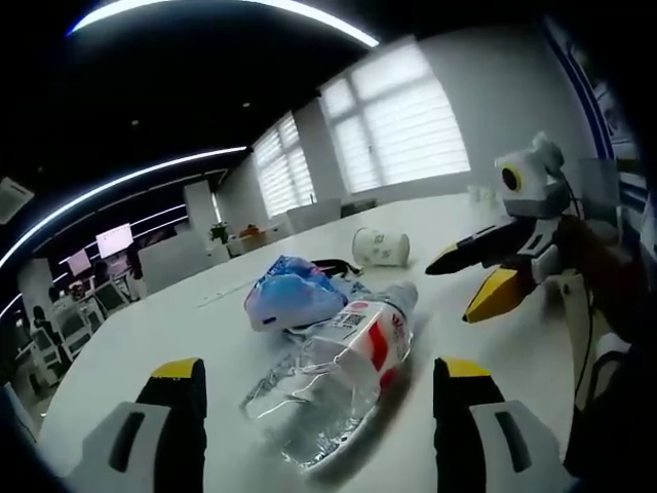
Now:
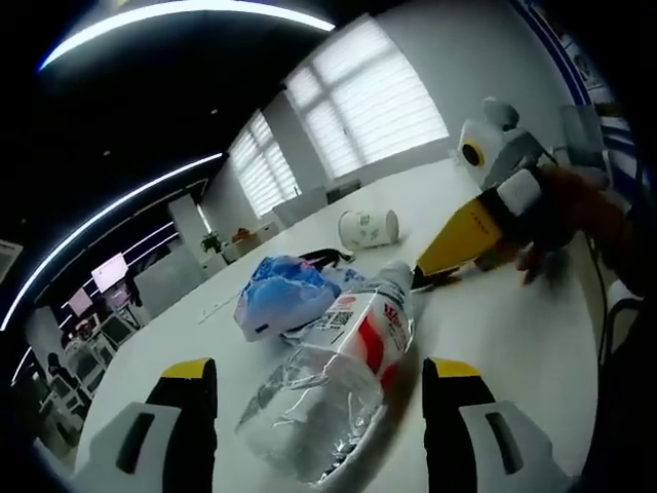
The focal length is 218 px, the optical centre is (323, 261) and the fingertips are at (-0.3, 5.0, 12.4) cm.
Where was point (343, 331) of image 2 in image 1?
[355, 330]
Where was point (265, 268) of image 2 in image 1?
[282, 265]
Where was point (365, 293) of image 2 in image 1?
[377, 302]
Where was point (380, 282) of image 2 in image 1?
[389, 296]
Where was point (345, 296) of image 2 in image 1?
[358, 302]
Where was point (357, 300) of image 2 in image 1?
[369, 306]
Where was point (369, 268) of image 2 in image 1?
[376, 284]
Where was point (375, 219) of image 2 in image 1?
[388, 239]
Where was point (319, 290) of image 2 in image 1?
[330, 294]
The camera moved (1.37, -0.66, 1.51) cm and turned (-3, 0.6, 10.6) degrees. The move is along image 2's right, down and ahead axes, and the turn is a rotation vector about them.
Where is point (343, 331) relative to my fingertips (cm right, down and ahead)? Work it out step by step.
Same point in image 1: (355, 330)
Lens distortion: small
With the camera's turn undone = (355, 330) rotated by (3, -0.6, -10.6) degrees = (363, 311)
Parallax in x = 363 - 343 = 20 px
Pixels from centre = 363 - 323 = 40 px
Depth = (focal length * move right - pixels from centre * move ahead) / parallax = (218 * 1.37 - 40 * 1.51) / 20 = (298.66 - 60.4) / 20 = 238.26 / 20 = 11.9 cm
Right of the camera ≈ 1.1 cm
Down from the camera ≈ 4.0 cm
Offset = (right, down, depth) - fingertips = (1.1, 4.0, 11.9) - (-0.3, 5.0, 12.4) = (1.4, -1.0, -0.5) cm
Between the fingers? maybe
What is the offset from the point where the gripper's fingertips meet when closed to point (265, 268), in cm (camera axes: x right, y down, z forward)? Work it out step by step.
Same point in image 1: (282, 265)
Lens distortion: too large to triangulate
Estimated depth ≈ 24.1 cm
Right of the camera ≈ -6.6 cm
Down from the camera ≈ 0.9 cm
Offset = (right, down, depth) - fingertips = (-6.6, 0.9, 24.1) - (-0.3, 5.0, 12.4) = (-6.3, -4.1, 11.7) cm
Between the fingers? no
